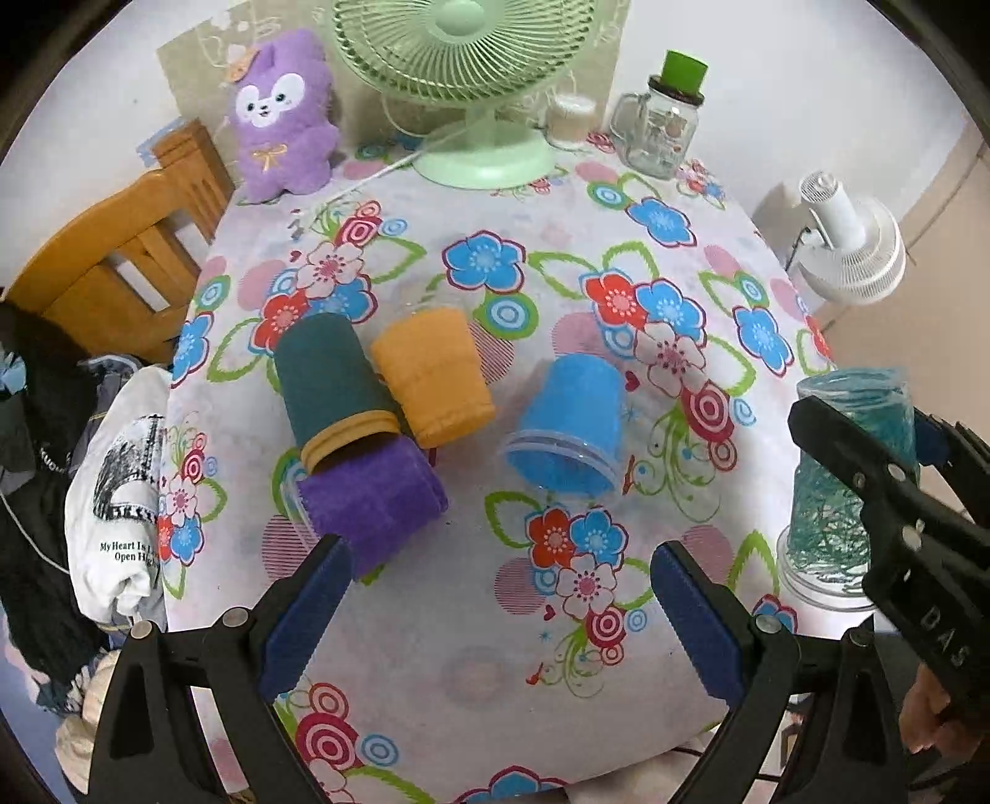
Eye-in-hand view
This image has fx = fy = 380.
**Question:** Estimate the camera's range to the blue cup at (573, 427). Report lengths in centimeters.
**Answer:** Around 19.6 centimeters

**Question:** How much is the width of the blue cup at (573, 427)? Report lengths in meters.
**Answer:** Around 0.060 meters

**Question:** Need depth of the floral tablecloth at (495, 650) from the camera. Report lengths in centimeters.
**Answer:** Around 21.6 centimeters

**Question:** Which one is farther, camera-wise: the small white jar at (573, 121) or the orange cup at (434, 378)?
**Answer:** The small white jar

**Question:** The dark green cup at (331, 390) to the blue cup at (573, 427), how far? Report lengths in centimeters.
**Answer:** Around 14.1 centimeters

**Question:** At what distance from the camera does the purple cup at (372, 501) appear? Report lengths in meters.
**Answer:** Around 0.187 meters

